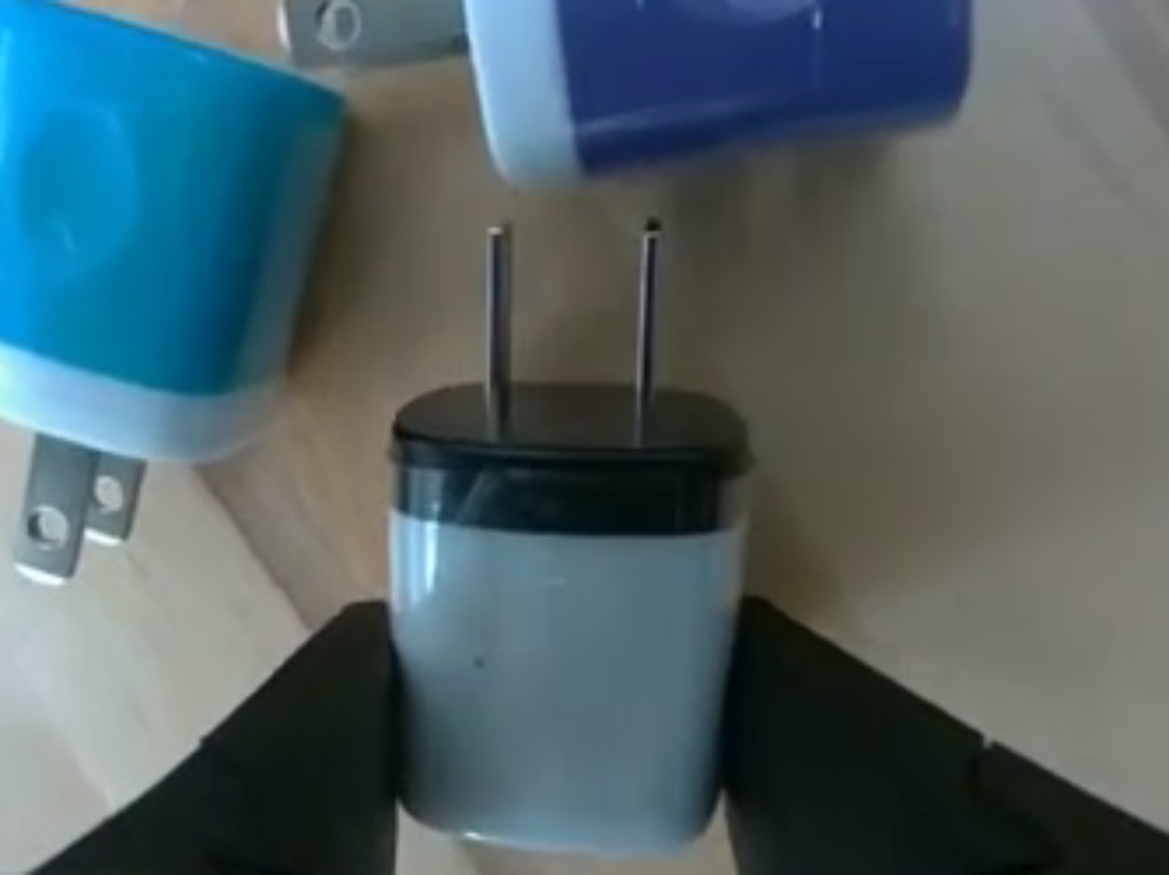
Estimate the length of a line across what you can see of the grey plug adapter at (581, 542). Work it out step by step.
Actual span: about 2.7 cm
Edge pixels: (393, 542), (743, 542)
Span in pixels = 743 - 393 = 350 px
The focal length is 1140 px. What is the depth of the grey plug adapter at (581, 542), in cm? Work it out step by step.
Depth = focal length * actual span / span in pixels = 1140 * 2.7 / 350 = 8.8 cm
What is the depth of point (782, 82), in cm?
7.4
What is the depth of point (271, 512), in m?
0.118
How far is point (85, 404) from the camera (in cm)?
9.0
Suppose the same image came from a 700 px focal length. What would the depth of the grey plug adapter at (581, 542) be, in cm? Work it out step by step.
Depth = focal length * actual span / span in pixels = 700 * 2.7 / 350 = 5.4 cm
